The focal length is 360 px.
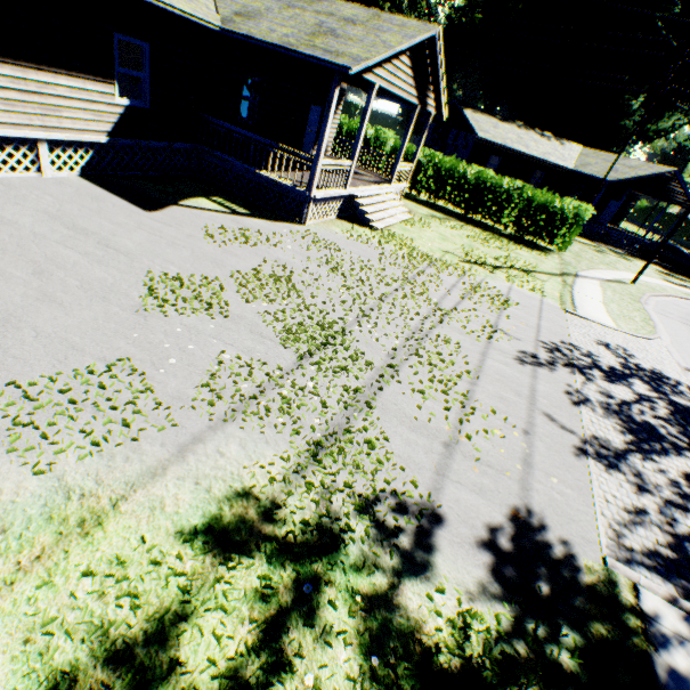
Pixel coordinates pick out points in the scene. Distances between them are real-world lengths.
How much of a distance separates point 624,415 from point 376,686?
24.7ft

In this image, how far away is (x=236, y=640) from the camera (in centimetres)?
297

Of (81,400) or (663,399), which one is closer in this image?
(81,400)

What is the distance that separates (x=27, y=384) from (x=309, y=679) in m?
4.27

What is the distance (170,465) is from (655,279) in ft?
95.8

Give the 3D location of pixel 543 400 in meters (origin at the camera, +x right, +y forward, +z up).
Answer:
(3.97, 7.42, -1.11)

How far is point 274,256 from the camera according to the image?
9423mm

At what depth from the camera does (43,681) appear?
8.06 feet

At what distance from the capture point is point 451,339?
836 centimetres

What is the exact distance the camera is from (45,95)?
27.8 ft

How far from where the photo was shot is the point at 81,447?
3.82 meters

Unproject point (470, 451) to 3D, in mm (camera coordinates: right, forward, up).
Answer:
(1893, 5594, -1601)

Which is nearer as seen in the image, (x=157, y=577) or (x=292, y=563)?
(x=157, y=577)

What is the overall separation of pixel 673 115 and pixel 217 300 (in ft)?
192

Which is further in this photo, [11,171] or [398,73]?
[398,73]

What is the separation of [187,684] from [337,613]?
126 centimetres

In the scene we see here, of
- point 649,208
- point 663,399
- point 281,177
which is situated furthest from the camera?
point 649,208

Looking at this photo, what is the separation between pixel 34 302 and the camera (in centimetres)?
541

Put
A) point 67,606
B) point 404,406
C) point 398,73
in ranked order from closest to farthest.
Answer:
1. point 67,606
2. point 404,406
3. point 398,73

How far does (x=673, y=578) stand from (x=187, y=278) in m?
8.81

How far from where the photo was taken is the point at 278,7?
1206cm

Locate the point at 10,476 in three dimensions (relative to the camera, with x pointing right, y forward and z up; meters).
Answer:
(-3.18, 3.42, -1.24)

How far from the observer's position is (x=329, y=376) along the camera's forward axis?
604 cm
